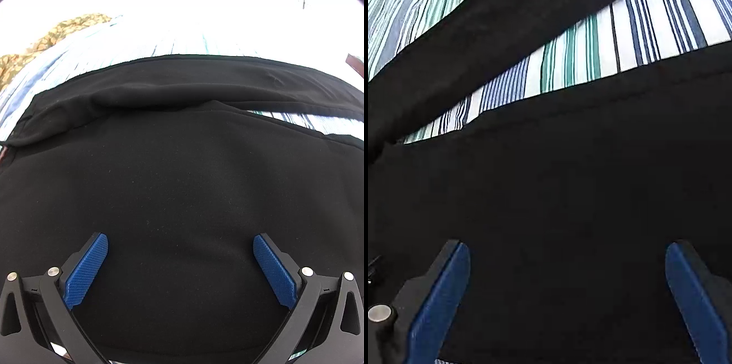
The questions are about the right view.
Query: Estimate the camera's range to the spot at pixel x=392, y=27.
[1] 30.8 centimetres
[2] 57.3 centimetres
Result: 2
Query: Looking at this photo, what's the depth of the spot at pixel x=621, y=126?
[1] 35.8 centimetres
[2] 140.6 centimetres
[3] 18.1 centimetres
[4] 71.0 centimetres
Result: 3
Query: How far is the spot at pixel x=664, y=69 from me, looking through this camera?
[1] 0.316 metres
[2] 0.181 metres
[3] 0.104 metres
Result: 2
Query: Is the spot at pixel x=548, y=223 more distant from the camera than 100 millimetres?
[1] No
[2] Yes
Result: 2
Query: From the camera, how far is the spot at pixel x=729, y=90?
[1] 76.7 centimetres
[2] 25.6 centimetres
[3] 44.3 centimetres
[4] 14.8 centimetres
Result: 4
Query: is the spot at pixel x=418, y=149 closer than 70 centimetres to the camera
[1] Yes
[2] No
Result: 1
